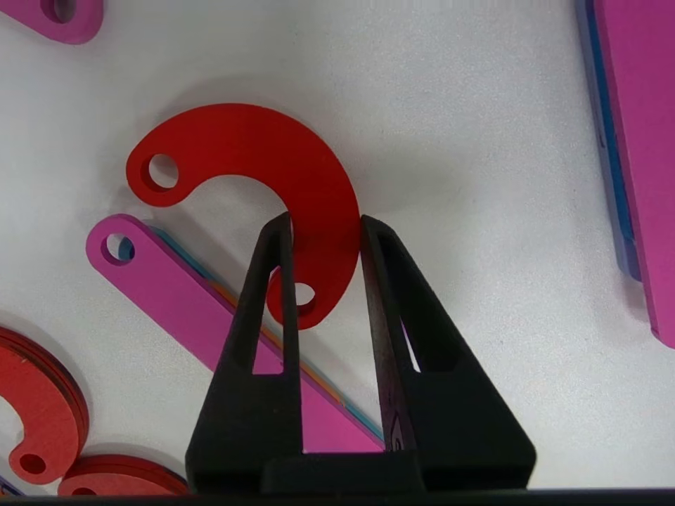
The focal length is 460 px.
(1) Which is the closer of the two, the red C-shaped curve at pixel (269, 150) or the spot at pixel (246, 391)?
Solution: The spot at pixel (246, 391)
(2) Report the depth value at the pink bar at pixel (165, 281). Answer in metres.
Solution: 0.127 m
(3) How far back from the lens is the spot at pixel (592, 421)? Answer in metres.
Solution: 0.163 m
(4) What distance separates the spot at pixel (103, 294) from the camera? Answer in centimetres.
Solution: 13.9 cm
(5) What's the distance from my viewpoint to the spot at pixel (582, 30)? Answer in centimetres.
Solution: 11.8 cm
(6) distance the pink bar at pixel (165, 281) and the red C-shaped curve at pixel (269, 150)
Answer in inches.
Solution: 1.9 in
